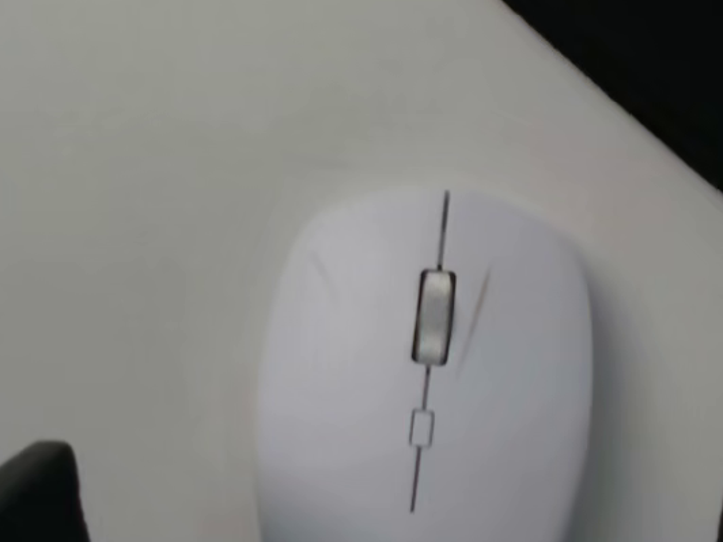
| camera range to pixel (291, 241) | 16.9 cm |
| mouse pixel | (423, 390) |
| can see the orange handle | no |
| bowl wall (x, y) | not in this picture |
